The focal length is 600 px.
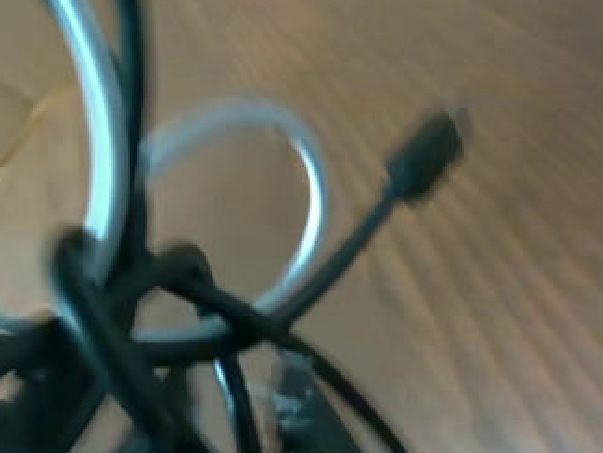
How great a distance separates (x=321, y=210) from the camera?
348 mm

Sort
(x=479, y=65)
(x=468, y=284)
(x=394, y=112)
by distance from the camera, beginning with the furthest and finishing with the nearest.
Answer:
(x=394, y=112)
(x=479, y=65)
(x=468, y=284)

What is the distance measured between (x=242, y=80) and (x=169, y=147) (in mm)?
88

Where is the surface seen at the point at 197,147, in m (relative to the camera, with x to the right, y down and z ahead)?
(-0.084, -0.064, 0.477)

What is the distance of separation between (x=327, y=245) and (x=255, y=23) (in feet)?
0.83

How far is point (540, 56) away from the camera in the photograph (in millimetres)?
302

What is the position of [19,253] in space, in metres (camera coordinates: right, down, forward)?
(-0.313, 0.030, 0.635)

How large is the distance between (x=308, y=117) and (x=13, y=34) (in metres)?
0.52

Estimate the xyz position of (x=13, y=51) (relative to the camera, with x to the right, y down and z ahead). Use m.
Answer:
(-0.373, -0.228, 0.731)

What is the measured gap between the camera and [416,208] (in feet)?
1.02

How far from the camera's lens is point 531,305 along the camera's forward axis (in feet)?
0.83

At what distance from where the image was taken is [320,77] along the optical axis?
1.343 ft

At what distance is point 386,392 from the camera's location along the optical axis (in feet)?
0.92

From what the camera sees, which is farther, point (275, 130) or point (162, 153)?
point (162, 153)

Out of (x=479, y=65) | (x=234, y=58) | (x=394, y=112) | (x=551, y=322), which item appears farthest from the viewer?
(x=234, y=58)

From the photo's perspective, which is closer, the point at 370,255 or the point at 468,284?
the point at 468,284

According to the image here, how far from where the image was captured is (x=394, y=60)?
0.37 m

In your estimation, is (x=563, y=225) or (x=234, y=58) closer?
(x=563, y=225)

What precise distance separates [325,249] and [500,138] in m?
0.10

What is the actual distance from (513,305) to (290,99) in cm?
22.3

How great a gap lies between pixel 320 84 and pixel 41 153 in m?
0.47

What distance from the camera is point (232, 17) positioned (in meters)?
0.54

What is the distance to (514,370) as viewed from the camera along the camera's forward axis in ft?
0.81
